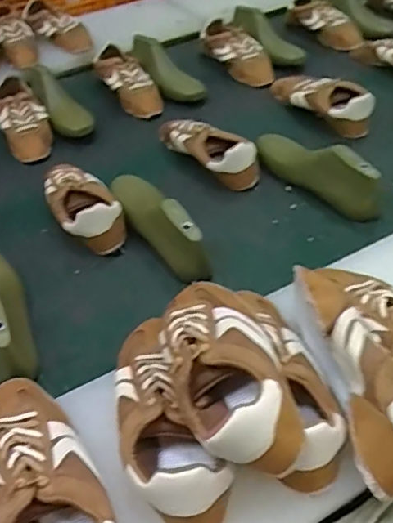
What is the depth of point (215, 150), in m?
0.94
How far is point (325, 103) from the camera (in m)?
1.04
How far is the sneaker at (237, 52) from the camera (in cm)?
125.4
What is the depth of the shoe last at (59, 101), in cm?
108.3
